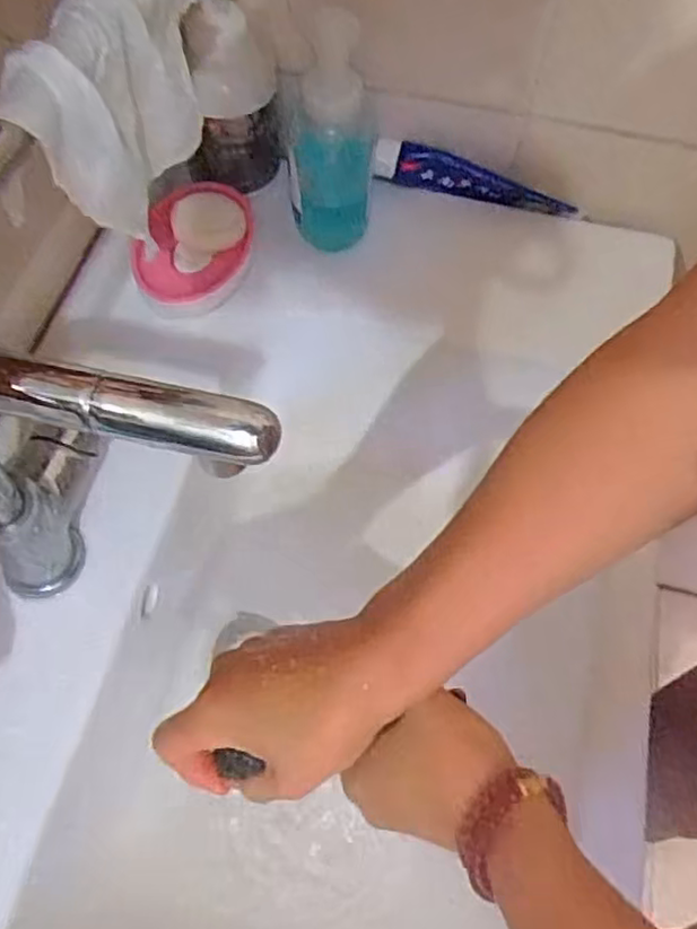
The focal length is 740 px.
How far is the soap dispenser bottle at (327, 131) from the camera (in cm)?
56.3
